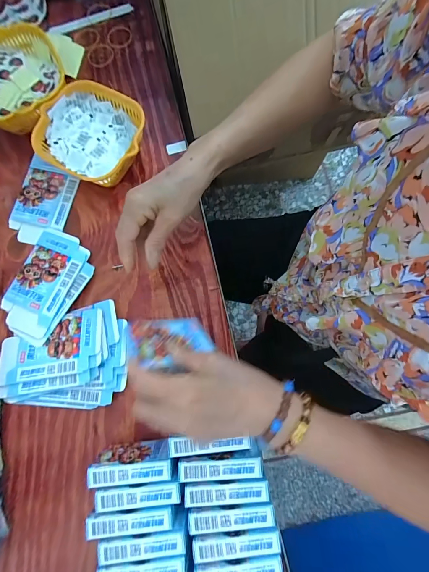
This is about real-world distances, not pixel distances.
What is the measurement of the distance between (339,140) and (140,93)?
1.817ft

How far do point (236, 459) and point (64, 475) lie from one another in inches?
9.56

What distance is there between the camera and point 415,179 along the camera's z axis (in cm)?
19.6

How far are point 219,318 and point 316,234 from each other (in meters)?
0.180

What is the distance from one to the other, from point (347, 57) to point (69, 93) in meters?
0.367

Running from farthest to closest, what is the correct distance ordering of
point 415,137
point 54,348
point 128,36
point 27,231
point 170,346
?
point 128,36
point 27,231
point 54,348
point 170,346
point 415,137

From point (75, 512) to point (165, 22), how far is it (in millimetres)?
680

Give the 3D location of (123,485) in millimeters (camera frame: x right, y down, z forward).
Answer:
(-100, 219, 307)

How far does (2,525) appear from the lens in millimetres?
346

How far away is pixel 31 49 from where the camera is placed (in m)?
0.439

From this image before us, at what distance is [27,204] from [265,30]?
0.432m

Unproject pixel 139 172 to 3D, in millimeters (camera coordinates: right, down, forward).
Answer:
(-119, -181, 447)

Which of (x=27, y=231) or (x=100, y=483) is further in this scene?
(x=27, y=231)

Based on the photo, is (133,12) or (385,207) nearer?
(385,207)

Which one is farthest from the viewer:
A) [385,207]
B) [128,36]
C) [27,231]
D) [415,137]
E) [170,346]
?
[128,36]

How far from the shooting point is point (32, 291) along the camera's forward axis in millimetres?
400

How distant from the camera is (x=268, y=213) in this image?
3.555 ft

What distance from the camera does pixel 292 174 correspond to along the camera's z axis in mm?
1081

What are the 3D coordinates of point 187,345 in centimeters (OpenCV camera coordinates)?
(-3.0, 6.7, 31.4)

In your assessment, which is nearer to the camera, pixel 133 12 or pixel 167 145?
pixel 167 145

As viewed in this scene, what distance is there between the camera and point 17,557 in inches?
13.84

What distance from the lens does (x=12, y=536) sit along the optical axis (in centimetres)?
35.3

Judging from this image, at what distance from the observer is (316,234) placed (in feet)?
0.949
